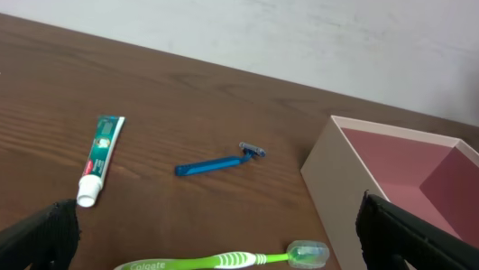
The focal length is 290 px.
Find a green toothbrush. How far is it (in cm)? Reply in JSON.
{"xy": [305, 256], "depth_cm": 26.6}
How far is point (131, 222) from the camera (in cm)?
26.9
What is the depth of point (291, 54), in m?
0.607
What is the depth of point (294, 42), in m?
0.593
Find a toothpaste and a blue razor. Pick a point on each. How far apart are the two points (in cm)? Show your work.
Toothpaste: pixel (90, 184), depth: about 26.8 cm
Blue razor: pixel (185, 170), depth: about 33.0 cm
Gap across the image: about 8.1 cm
Depth gap = 33.0 - 26.8 = 6.2 cm
Straight-line distance = sqrt(gap across the image^2 + depth gap^2) = sqrt(8.1^2 + 6.2^2) = 10.2 cm
